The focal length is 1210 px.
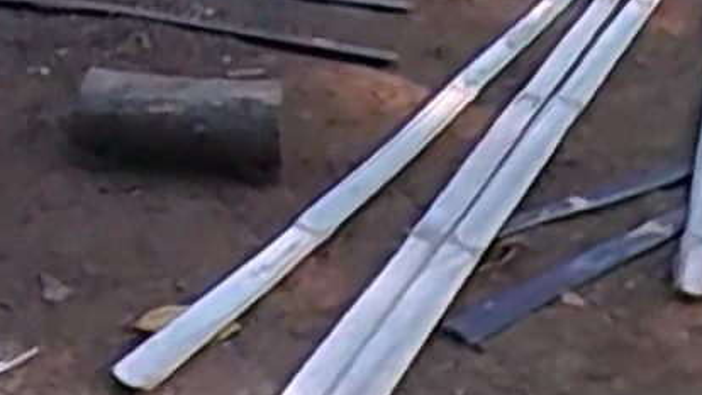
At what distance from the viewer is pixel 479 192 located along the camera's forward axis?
5.606 feet

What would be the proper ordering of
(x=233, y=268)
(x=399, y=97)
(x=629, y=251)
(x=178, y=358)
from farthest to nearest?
(x=399, y=97) > (x=629, y=251) > (x=233, y=268) > (x=178, y=358)

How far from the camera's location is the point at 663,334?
4.777 ft

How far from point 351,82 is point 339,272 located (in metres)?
0.659

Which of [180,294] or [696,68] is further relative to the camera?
[696,68]

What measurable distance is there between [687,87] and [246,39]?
0.749m

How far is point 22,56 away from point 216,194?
58.3 cm

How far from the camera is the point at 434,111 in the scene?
1925mm

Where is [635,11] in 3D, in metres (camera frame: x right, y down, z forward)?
(0.544, -0.360, 2.441)

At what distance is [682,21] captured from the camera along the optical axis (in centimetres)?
240.9

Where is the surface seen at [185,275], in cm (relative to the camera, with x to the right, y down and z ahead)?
(-19.8, 9.3, 143.4)

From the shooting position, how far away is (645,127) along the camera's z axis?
6.511 feet

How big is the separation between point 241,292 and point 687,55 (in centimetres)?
116.8

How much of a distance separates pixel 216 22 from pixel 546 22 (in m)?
0.627

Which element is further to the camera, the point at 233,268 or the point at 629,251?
the point at 629,251

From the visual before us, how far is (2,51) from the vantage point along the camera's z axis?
6.758 feet

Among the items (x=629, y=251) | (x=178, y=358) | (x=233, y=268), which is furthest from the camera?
(x=629, y=251)

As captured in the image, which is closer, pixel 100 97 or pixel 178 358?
pixel 178 358

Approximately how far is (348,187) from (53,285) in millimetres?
445

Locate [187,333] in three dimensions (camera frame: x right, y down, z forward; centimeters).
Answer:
(-18.2, 15.1, 133.1)

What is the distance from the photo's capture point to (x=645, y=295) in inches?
60.14

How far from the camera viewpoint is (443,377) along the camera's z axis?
1.336 meters

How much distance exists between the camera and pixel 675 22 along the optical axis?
2.401 meters
